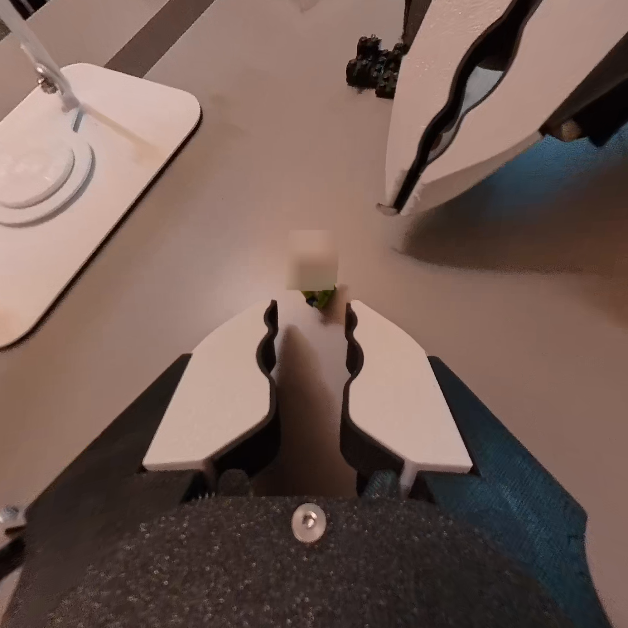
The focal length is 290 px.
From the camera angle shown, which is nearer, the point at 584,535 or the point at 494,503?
the point at 494,503

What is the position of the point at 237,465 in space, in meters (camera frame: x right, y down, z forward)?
(-0.018, 0.035, 0.066)

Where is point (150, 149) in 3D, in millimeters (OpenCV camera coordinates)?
(-119, -120, 215)

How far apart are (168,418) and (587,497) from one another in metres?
0.16

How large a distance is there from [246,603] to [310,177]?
7.92 inches

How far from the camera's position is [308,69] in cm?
23.0

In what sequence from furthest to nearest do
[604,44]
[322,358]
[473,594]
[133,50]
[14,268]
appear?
[133,50] > [14,268] > [322,358] > [604,44] > [473,594]

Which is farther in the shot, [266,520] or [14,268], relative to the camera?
[14,268]

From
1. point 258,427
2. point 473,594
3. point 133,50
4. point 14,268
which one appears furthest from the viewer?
point 133,50

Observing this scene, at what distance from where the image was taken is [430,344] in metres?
0.14

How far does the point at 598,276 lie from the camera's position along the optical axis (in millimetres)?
146

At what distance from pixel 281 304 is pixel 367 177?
100 millimetres

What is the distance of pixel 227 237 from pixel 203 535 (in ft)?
0.54

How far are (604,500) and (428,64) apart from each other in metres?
0.19

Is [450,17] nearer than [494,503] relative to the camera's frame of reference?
No

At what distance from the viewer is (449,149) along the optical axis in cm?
11.9

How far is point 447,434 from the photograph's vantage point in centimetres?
6.8

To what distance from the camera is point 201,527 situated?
47 millimetres

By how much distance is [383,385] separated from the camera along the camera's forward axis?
3.20 inches

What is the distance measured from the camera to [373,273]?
163mm

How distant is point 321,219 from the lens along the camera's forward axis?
0.591 ft

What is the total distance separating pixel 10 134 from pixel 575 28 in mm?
363

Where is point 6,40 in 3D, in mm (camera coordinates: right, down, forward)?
(-310, -275, 300)
